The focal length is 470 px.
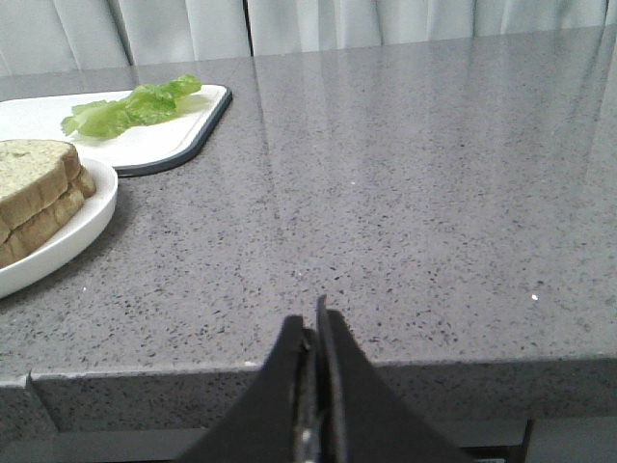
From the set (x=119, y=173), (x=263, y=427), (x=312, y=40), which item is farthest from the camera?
(x=312, y=40)

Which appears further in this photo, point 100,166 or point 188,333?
point 100,166

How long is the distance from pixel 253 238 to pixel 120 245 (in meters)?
0.082

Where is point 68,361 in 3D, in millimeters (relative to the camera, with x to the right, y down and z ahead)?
(-104, 62, 211)

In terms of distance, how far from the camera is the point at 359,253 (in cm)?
26.2

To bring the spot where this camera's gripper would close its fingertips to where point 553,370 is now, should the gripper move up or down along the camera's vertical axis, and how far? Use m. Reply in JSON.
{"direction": "down", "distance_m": 0.028}

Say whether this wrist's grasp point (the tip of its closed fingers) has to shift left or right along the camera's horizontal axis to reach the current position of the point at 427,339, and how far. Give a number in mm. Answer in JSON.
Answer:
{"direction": "right", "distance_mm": 49}

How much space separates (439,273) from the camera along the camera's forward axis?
240 mm

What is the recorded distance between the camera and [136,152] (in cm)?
40.5

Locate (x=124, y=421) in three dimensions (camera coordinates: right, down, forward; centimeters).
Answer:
(-8.0, 8.8, 21.1)

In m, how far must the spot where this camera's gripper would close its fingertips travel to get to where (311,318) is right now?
0.104

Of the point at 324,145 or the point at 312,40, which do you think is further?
the point at 312,40

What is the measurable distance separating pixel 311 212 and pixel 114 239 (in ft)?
0.409

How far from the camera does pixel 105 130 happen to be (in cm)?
44.1

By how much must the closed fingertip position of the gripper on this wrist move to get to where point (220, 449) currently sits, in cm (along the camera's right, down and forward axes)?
(-1.4, -0.1, -5.2)

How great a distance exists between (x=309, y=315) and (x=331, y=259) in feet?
0.146

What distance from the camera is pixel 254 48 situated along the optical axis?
74.6 cm

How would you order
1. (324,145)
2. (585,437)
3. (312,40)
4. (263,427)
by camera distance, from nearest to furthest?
(263,427), (585,437), (324,145), (312,40)

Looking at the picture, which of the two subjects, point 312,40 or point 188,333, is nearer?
point 188,333

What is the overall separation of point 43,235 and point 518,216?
0.939ft

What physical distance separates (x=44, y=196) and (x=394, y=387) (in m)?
0.233

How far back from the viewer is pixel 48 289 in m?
0.258

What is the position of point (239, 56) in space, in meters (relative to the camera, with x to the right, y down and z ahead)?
(-0.104, -0.259, 0.753)

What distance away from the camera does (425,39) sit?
28.82 inches

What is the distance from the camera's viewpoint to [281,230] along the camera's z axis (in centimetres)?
29.1

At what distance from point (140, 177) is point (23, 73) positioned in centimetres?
55.1

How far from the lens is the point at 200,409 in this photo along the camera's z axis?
0.207m
